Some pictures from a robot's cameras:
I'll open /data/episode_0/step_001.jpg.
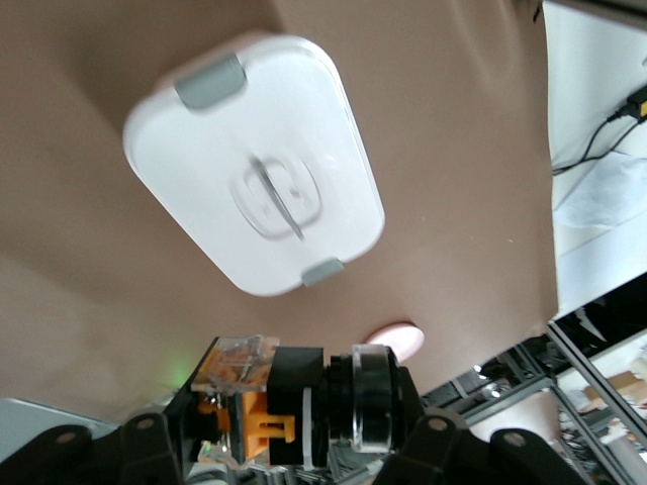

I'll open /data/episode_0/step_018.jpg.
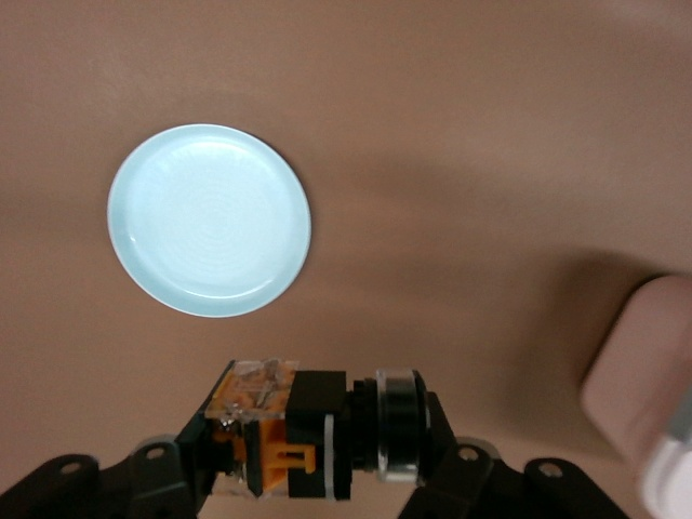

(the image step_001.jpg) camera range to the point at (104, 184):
558 mm
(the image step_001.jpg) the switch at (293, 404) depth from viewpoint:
115 mm
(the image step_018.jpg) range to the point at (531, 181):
430 mm
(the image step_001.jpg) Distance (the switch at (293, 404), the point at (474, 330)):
1187 mm
